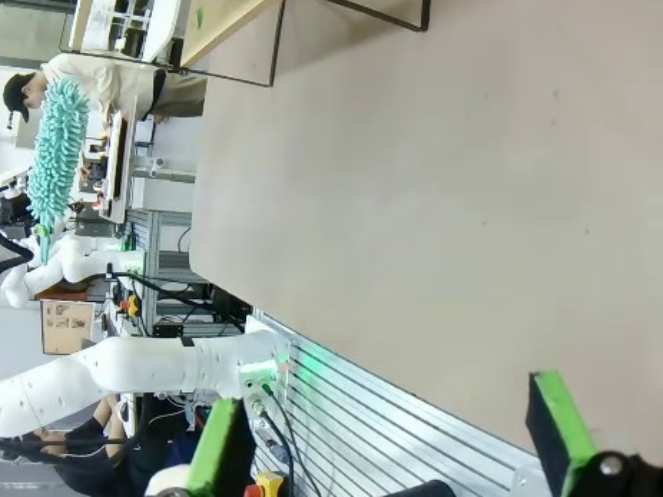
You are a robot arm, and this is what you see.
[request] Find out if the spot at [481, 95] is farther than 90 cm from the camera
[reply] No
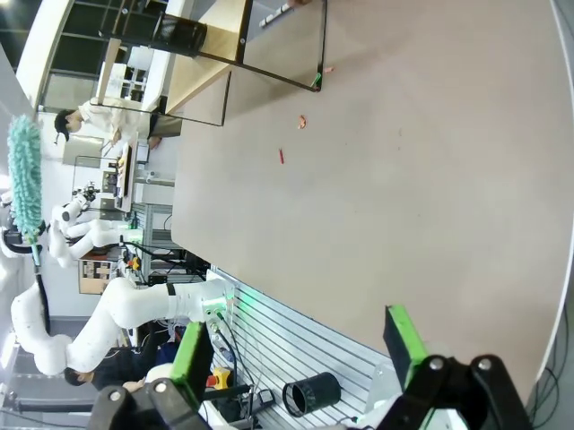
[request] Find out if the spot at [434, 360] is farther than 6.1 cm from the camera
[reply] Yes
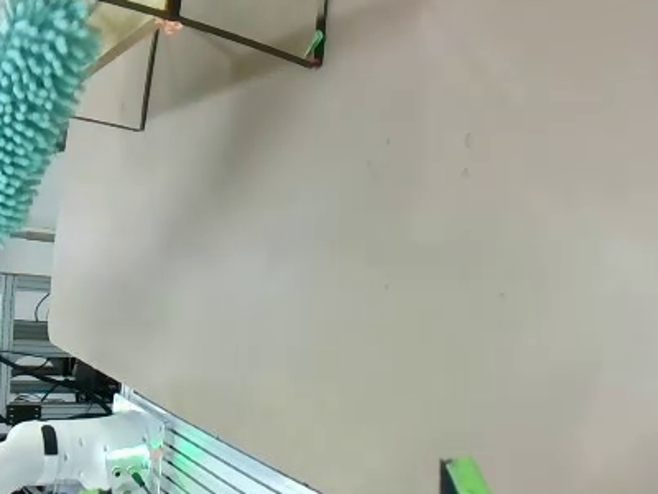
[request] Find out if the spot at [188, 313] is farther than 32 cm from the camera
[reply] Yes
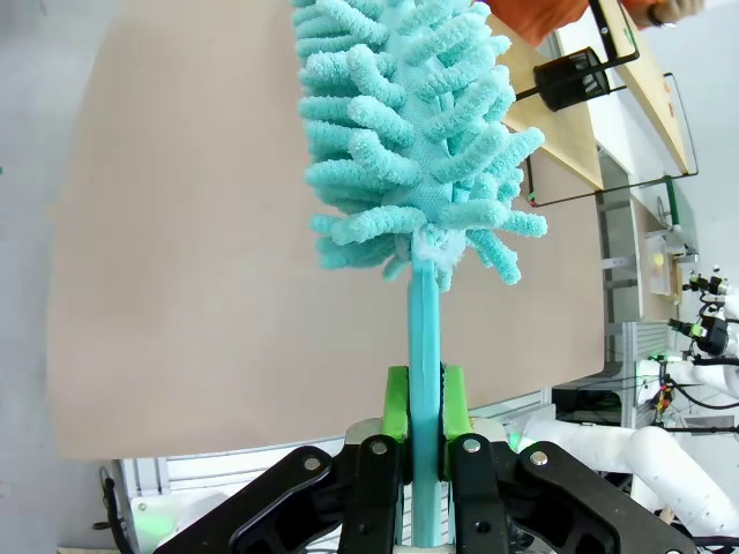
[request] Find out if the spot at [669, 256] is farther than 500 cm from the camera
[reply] No
